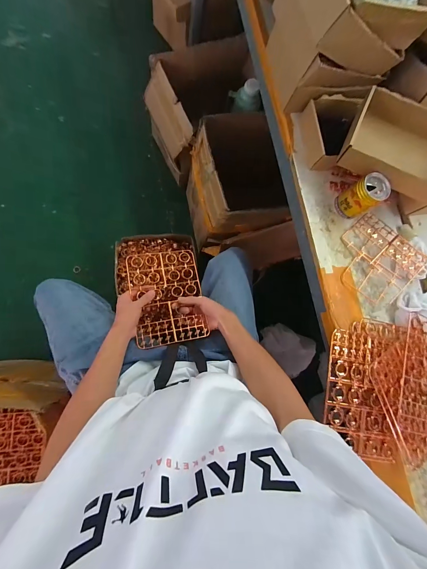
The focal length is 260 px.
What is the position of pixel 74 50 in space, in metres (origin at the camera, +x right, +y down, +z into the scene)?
(-0.713, -1.200, 1.313)

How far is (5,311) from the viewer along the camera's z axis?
1.047m

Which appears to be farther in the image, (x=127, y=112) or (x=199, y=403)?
(x=127, y=112)

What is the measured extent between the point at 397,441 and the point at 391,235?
418 millimetres

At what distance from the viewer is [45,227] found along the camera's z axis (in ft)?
3.509

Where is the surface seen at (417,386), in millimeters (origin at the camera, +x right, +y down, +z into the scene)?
(396, 199, 500)

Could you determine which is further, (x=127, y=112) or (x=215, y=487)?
(x=127, y=112)

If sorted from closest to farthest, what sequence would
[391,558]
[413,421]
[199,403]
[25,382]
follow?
[391,558] → [199,403] → [413,421] → [25,382]

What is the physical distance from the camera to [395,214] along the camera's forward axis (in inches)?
23.91

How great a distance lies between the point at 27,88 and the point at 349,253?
1619 millimetres

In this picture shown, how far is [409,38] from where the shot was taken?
47.4 cm

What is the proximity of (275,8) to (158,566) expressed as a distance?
2.804 ft

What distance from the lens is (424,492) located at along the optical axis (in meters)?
0.510

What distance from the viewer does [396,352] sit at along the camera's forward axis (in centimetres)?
50.8

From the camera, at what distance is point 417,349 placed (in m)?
0.516

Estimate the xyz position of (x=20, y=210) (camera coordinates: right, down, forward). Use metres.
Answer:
(-0.784, -0.303, 1.046)

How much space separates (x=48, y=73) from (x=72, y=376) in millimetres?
1541

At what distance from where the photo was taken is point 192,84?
3.279 feet

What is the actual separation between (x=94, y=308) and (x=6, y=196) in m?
0.798

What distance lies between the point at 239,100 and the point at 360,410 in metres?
1.155

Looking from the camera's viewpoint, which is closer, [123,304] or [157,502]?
[157,502]

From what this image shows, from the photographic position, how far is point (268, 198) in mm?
781

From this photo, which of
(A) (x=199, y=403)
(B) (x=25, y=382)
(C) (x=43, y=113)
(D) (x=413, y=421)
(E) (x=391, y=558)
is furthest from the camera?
(C) (x=43, y=113)
